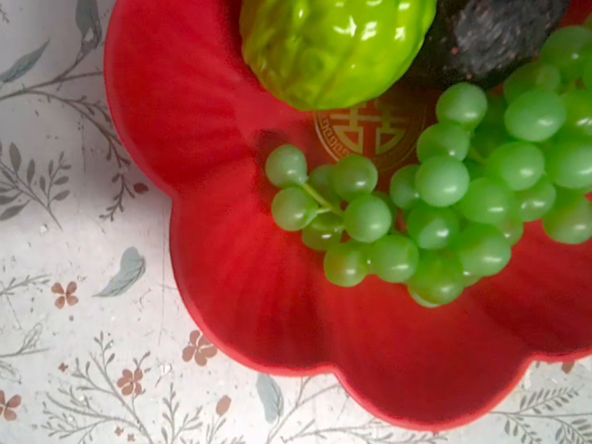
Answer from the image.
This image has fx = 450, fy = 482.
Please determine whether the spot at pixel (x=541, y=296) is closer to the camera than the spot at pixel (x=163, y=111).
(a) No (b) Yes
a
For this image, is the spot at pixel (x=521, y=129) less than 9 cm away from the camera?
(a) No (b) Yes
a
What's the distance from my viewpoint to the spot at pixel (x=38, y=230)?
(a) 30.9 cm (b) 17.9 cm (c) 10.4 cm
b
how far away is the spot at pixel (x=40, y=87) from the camera in this shot
(a) 31.9 cm (b) 5.7 cm (c) 10.2 cm (d) 18.0 cm
d
Estimate how far from the lens the spot at pixel (x=241, y=200) is.
(a) 3.9 cm (b) 20.8 cm (c) 11.9 cm (d) 6.8 cm
b
Distance of the spot at pixel (x=80, y=209) from camera < 44 cm?
(a) Yes (b) No
a
How far does the spot at pixel (x=40, y=87) sit from the spot at pixel (x=521, y=129)?
(a) 10.9 cm (b) 19.6 cm
b
